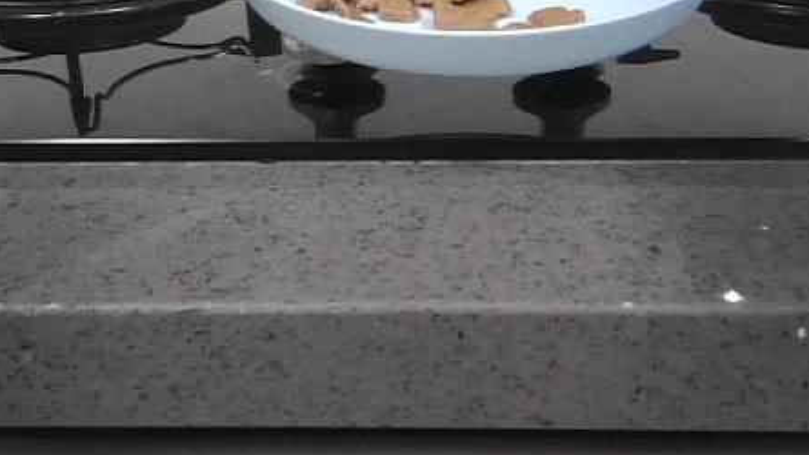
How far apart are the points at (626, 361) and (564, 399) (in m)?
0.020
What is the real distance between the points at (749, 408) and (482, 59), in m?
0.121
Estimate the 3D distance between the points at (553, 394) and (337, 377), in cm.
5.9
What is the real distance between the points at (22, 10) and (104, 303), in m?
0.274
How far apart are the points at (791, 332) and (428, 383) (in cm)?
9.6
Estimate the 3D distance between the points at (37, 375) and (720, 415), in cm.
18.6
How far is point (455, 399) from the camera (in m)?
0.243
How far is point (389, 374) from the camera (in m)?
0.240
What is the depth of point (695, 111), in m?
0.844
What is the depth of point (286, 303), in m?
0.234
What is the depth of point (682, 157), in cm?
30.9
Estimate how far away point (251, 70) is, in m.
0.840
